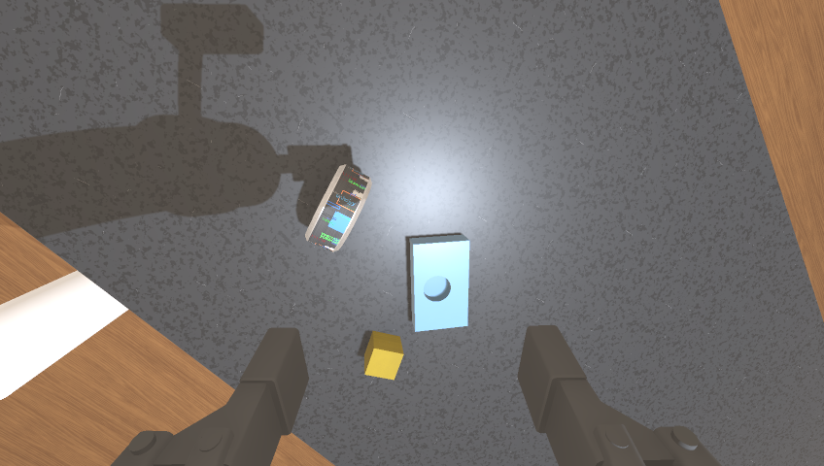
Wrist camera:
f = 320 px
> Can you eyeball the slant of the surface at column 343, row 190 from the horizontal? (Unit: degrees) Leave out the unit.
34
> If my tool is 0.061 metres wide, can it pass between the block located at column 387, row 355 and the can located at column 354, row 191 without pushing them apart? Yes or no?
yes
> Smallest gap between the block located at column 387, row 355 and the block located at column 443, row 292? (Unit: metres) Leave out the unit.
0.026
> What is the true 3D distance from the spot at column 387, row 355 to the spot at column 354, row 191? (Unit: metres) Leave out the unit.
0.209
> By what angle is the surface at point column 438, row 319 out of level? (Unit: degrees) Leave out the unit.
0
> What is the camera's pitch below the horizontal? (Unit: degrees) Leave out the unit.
72
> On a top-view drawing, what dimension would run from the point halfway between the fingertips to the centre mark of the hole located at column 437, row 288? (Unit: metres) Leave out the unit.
0.120
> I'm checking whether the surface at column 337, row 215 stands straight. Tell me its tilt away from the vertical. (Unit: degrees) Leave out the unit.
86
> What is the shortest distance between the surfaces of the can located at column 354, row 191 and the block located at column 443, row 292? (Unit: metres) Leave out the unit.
0.074
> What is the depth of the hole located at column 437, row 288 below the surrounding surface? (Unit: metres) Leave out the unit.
0.013
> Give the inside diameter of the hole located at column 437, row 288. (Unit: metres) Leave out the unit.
0.034
